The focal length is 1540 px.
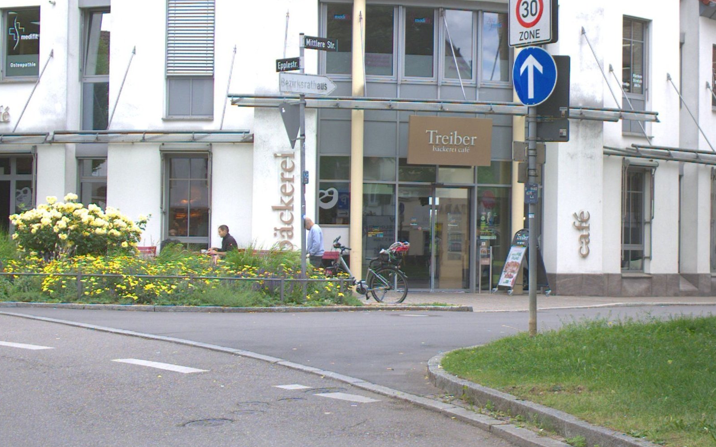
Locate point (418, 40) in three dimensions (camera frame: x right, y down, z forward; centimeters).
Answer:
(128, -386, 3276)

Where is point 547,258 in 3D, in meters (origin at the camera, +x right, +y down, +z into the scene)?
(4.03, 0.73, 32.80)

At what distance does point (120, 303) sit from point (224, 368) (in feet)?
27.3

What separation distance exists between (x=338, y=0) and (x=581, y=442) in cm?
2415

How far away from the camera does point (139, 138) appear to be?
31533mm

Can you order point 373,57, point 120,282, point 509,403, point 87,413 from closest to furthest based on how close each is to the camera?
point 509,403 < point 87,413 < point 120,282 < point 373,57

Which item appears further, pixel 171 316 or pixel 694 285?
pixel 694 285

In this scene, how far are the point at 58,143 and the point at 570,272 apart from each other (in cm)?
1149

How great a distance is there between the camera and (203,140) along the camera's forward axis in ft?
102

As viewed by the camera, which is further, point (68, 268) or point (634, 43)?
point (634, 43)

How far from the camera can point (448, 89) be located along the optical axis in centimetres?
3287

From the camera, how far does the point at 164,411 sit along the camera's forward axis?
11.5m

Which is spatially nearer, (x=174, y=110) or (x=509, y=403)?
(x=509, y=403)

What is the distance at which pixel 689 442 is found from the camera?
8459 millimetres

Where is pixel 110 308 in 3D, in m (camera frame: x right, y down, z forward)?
(-3.57, 1.22, 22.32)

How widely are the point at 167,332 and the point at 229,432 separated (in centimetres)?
815

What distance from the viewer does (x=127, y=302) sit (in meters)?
22.8

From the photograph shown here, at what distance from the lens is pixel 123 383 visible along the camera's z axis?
1344 centimetres

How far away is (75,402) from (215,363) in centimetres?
306

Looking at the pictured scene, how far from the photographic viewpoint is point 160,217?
87.7 feet

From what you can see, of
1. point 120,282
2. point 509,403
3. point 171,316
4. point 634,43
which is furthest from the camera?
point 634,43

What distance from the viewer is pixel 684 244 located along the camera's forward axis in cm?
3630

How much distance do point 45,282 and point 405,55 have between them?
650 inches
